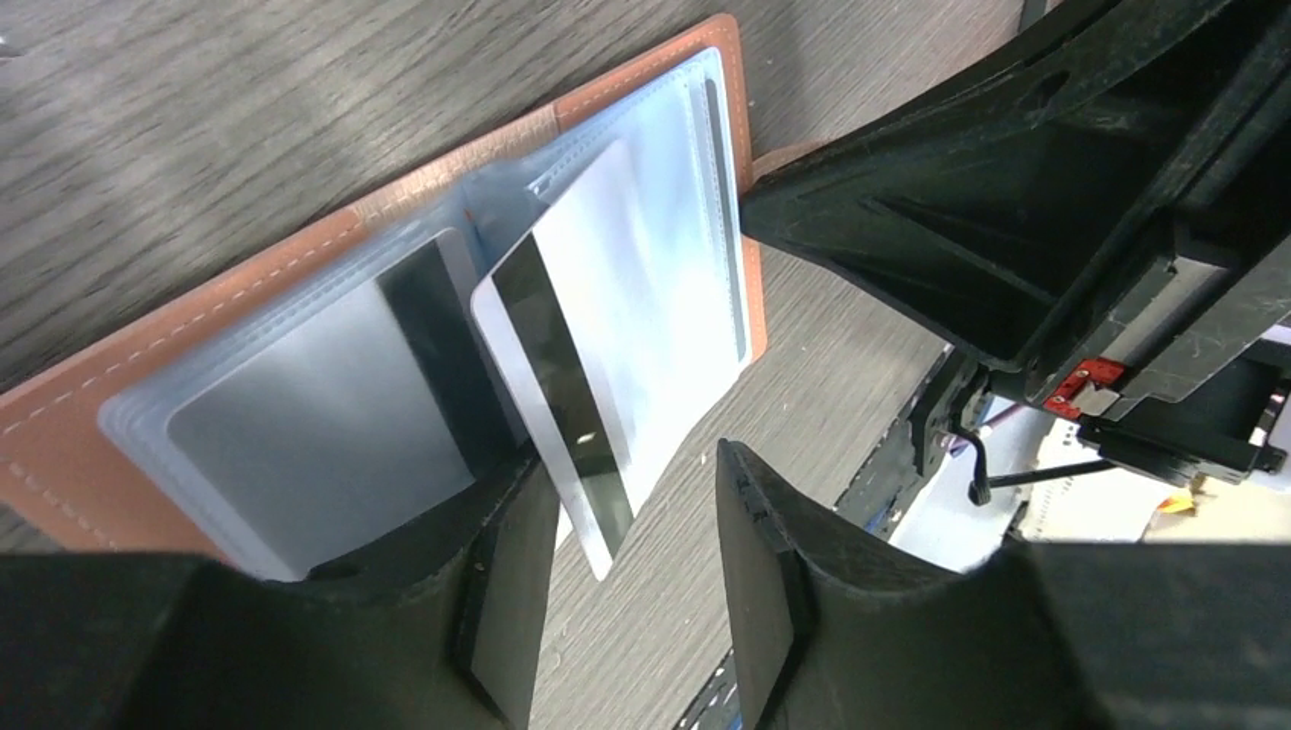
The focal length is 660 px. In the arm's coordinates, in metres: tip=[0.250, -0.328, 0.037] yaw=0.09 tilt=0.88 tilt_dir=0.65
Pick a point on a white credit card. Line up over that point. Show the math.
White credit card: pixel (609, 352)
Going straight down, the gripper lands at: (613, 437)
Offset right in the image: about 0.002 m
Offset up in the image: about 0.021 m
Image right, in the arm's axes = (cos(yaw), sin(yaw)) = (cos(0.09), sin(0.09)) = (0.996, 0.090)
Image up, in the arm's axes = (-sin(yaw), cos(yaw)) = (-0.090, 0.996)
Move = offset right * image right + offset up * image up = 0.002 * (0.996, 0.090) + 0.021 * (-0.090, 0.996) = (0.000, 0.021) m
Goal = tip + move = (0.250, -0.328) + (0.000, 0.021) = (0.250, -0.307) m
Distance to move = sqrt(0.000^2 + 0.021^2) = 0.021 m
Already lined up (within 0.02 m)? 0.021 >= 0.02, so no
